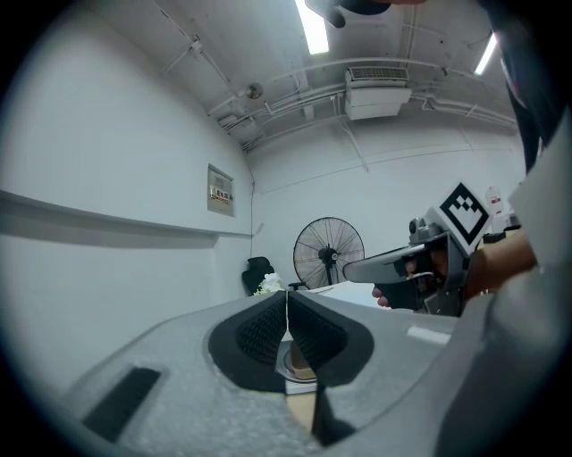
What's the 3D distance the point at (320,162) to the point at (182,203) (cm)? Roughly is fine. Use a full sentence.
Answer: Measured in 3D, the distance from the point at (320,162) to the point at (182,203) is 182 cm.
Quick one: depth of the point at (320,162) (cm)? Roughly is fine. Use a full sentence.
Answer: From the viewpoint of this photo, the point at (320,162) is 187 cm away.
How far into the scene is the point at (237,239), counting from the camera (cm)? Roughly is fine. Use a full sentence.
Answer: From where the picture was taken, the point at (237,239) is about 161 cm away.
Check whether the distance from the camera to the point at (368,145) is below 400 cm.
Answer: Yes.
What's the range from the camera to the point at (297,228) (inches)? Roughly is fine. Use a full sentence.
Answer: The camera sees the point at (297,228) at a depth of 73 in.
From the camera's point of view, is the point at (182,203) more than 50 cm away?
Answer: Yes.
